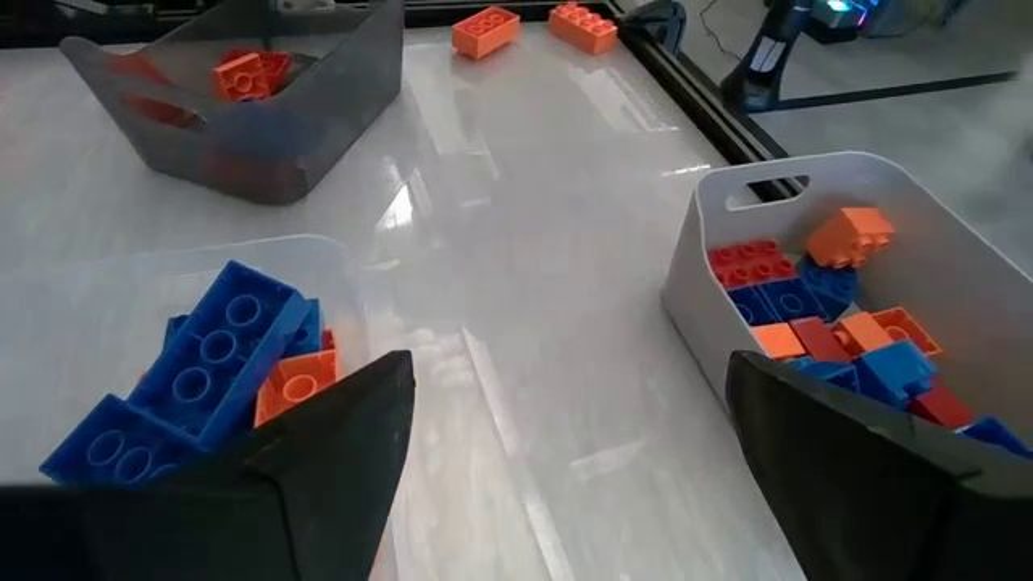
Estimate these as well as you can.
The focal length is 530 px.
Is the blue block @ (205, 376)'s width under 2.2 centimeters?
no
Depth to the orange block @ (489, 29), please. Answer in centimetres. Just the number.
48.6
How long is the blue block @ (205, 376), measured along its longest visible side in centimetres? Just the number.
6.4
